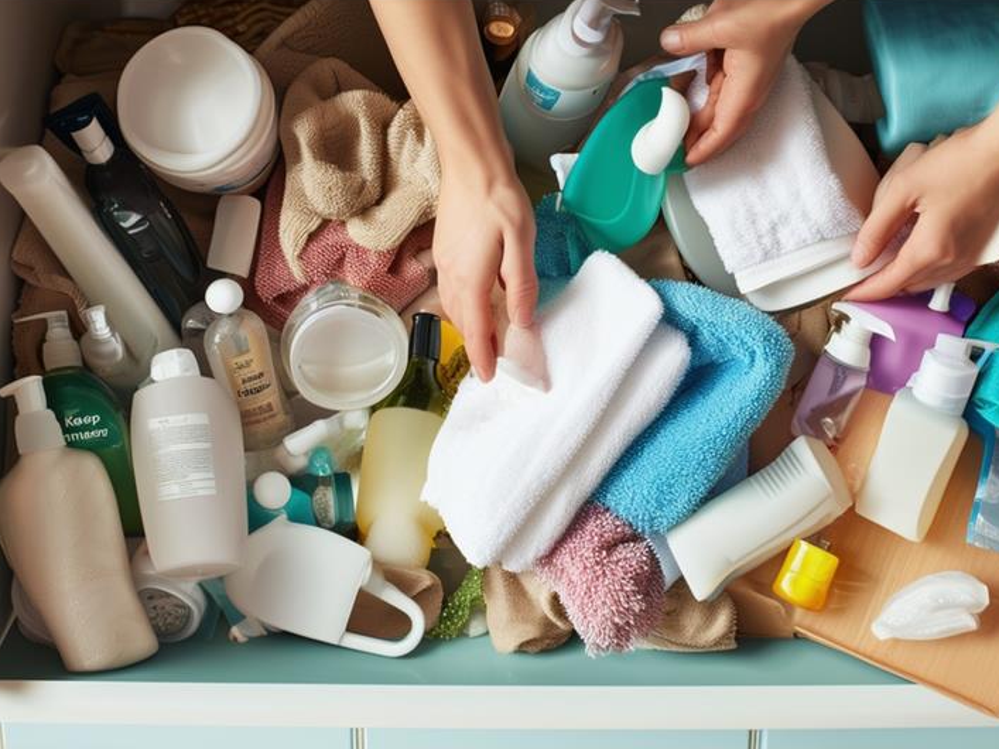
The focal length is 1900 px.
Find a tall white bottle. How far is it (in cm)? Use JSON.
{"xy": [188, 468], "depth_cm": 139.5}
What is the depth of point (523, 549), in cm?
141.5
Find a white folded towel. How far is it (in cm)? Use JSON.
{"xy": [553, 423], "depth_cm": 140.3}
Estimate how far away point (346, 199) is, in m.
1.460
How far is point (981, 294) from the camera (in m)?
1.485
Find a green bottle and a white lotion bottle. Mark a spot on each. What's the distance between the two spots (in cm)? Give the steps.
Green bottle: at (88, 414), depth ~ 141.1 cm
White lotion bottle: at (68, 541), depth ~ 137.5 cm
Gap in the image plane ~ 9.1 cm
Depth gap = 141.1 - 137.5 = 3.6 cm
Distance = sqrt(gap in the image plane**2 + depth gap**2) = sqrt(9.1**2 + 3.6**2) = 9.8 cm
